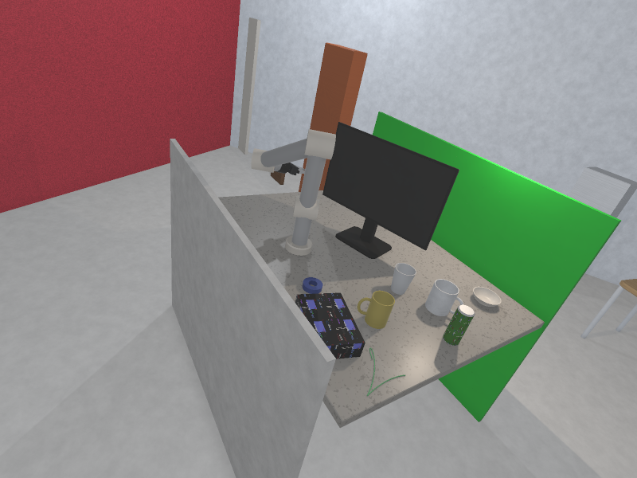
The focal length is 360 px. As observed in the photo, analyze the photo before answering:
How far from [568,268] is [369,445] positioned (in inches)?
40.24

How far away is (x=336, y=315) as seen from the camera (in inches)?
43.35

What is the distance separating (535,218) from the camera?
53.68 inches

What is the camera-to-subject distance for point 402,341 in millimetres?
1145

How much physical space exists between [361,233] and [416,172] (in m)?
0.389

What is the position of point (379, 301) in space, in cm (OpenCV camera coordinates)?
(20.1, 20.6, 120.3)

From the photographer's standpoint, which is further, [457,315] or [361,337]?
[457,315]

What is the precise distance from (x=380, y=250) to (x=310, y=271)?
0.375m

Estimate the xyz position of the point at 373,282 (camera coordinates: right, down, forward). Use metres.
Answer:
(0.207, 0.165, 1.386)

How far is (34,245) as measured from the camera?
213.0 centimetres

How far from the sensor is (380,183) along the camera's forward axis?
1487mm

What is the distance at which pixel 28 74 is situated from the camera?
2.185m

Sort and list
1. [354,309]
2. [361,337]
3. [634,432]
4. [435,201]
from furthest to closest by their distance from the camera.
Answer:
1. [634,432]
2. [435,201]
3. [354,309]
4. [361,337]

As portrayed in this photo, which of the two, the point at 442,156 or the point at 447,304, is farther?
the point at 442,156

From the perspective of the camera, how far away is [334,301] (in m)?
1.153

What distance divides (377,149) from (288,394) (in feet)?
3.262

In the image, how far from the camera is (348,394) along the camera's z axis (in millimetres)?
939
